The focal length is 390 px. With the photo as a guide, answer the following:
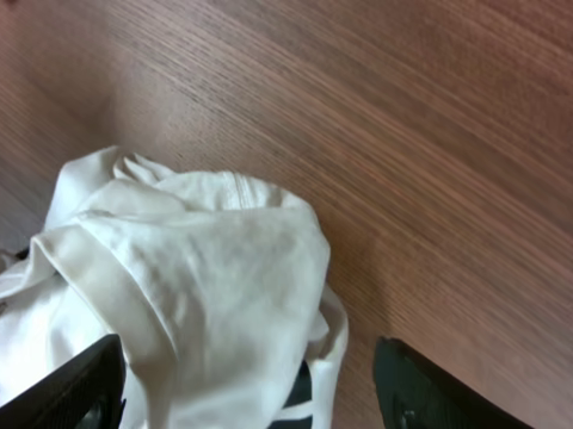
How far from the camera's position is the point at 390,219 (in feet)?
0.645

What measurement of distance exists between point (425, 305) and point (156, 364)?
0.136m

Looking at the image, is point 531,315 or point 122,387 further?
point 531,315

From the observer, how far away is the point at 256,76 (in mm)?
205

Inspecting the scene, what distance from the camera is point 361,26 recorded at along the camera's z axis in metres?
0.196

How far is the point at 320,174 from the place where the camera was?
0.202 meters

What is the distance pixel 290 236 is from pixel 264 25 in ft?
0.412

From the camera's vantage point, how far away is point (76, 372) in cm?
6.9

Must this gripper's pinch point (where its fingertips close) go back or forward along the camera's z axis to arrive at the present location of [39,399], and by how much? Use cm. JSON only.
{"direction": "back", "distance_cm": 3.6}

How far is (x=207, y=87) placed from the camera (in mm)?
210

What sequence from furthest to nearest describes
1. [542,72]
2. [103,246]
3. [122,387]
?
[542,72], [103,246], [122,387]

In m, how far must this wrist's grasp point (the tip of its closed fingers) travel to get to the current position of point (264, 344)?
0.031

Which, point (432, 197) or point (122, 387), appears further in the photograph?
point (432, 197)

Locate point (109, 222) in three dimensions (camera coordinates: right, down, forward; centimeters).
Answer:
(-5.9, 0.3, 12.3)

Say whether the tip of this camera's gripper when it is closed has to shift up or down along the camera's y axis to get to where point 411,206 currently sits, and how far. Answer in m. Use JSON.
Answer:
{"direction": "up", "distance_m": 0.038}

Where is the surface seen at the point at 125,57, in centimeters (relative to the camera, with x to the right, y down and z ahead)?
(-9.4, -9.1, 21.8)

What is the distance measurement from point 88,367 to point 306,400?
0.089 m

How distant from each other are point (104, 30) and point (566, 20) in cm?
23.6

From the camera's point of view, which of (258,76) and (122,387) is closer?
(122,387)

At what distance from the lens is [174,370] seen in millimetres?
112

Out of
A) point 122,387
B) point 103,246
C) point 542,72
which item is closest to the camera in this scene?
point 122,387

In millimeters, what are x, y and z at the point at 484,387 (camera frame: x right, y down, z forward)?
(94, 83, 192)

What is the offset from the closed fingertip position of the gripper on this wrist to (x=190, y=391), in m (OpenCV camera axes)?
(-0.021, 0.019, 0.019)

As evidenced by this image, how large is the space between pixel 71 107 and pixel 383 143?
0.602 ft

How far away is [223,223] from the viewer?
0.440 ft

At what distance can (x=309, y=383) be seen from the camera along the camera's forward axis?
140 millimetres
